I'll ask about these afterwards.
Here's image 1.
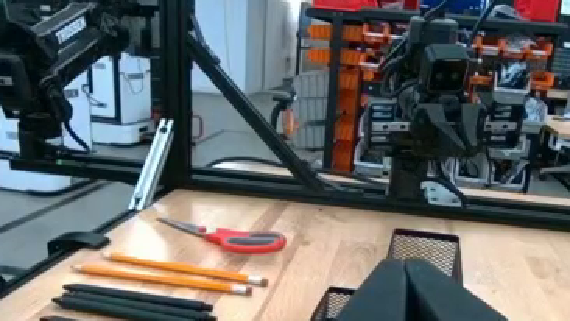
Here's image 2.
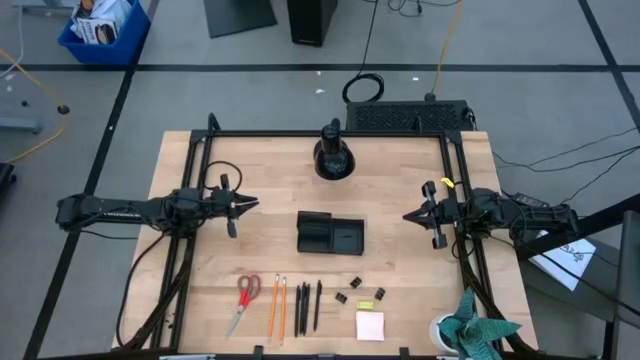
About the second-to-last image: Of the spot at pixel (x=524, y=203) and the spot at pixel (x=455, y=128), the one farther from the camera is the spot at pixel (x=524, y=203).
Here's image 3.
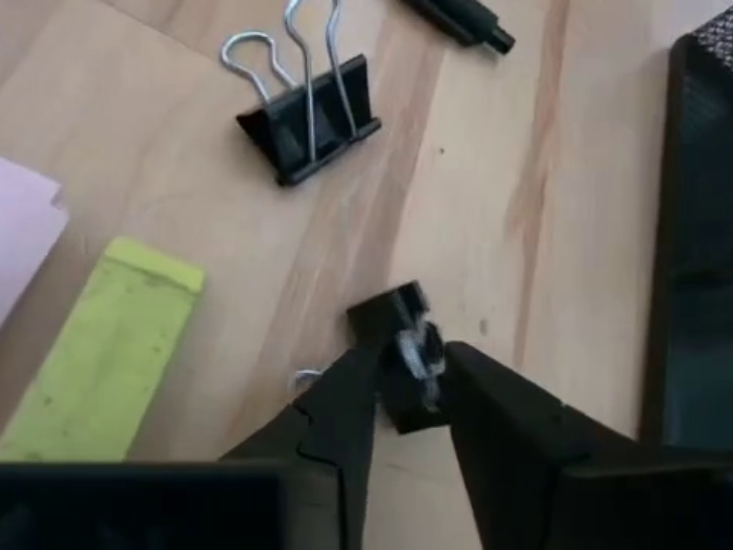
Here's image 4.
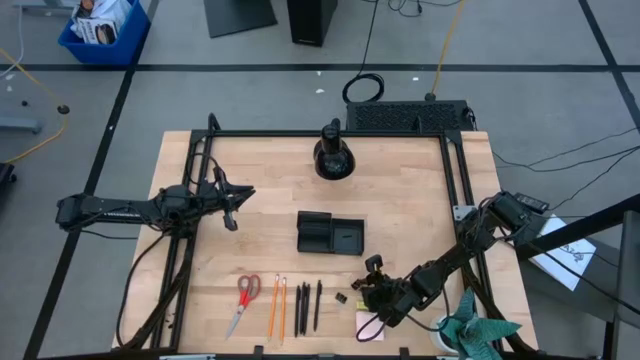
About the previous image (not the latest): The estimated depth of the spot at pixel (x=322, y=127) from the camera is 0.122 metres.
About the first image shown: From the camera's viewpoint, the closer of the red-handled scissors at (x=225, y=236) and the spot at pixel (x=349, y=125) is the red-handled scissors at (x=225, y=236).
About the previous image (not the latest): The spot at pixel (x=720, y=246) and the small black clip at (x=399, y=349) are 0.142 metres apart.
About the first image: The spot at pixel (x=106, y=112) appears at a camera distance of 3.880 metres.
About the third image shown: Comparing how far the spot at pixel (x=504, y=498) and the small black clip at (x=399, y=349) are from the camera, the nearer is the spot at pixel (x=504, y=498).
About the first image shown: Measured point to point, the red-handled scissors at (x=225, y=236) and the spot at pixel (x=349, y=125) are 1.936 metres apart.
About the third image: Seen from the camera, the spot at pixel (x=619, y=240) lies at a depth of 0.174 metres.
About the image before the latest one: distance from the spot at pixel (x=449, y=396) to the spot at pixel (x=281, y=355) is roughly 0.038 metres
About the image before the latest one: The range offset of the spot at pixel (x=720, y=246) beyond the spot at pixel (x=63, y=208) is 0.080 metres.
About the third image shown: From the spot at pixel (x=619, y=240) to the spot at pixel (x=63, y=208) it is 0.168 metres.
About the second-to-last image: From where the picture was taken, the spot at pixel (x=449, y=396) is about 0.097 metres away.
